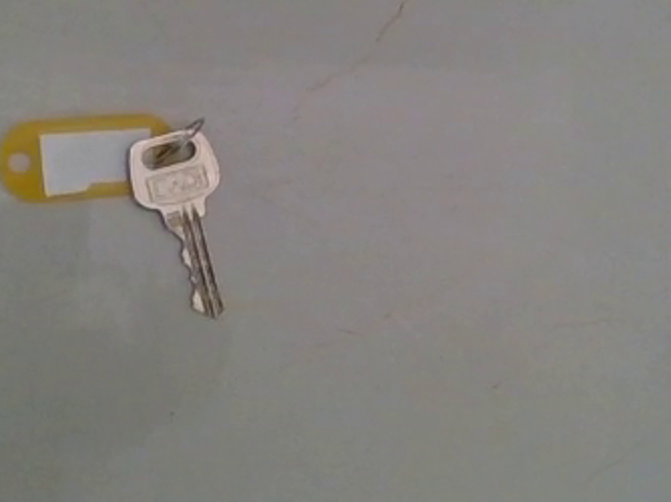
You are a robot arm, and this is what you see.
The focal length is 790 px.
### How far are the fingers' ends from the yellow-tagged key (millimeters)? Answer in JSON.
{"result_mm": 137}

